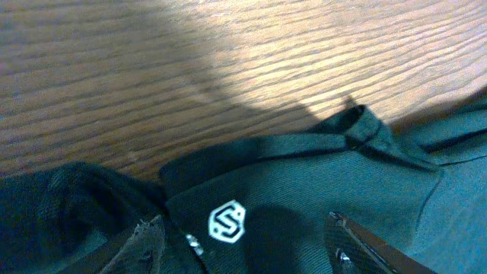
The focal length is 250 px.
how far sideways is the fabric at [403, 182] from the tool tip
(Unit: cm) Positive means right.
10
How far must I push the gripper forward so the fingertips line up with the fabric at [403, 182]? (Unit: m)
0.06
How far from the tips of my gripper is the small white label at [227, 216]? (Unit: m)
0.02
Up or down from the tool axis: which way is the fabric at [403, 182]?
down
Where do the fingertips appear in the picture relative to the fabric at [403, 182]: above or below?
below
